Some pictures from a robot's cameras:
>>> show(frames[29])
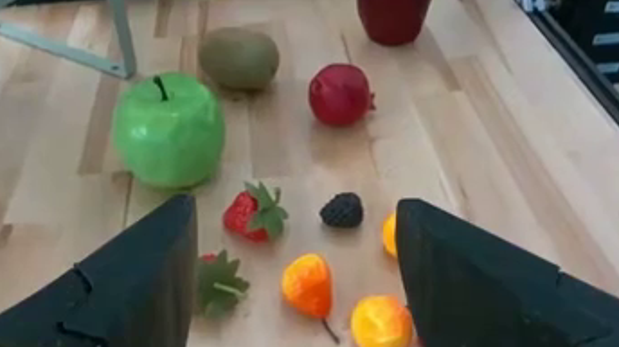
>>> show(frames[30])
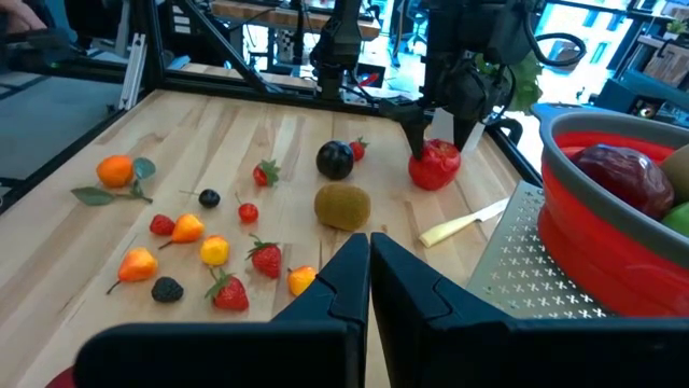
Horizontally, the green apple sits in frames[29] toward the left.
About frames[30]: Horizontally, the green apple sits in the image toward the right.
